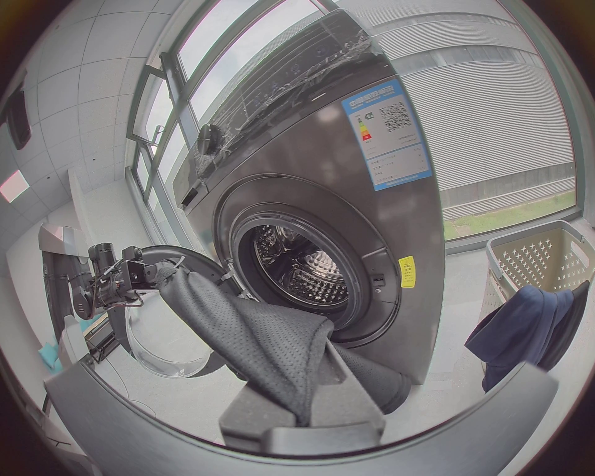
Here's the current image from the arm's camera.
From the camera's point of view, which is nearer: the point at (403,247) or the point at (343,288)? The point at (403,247).
From the camera's point of view, which is nearer: the point at (381,297) or the point at (396,130)? The point at (396,130).
From the camera's point of view, which is nearer: the point at (423,238) or the point at (300,249)? The point at (423,238).
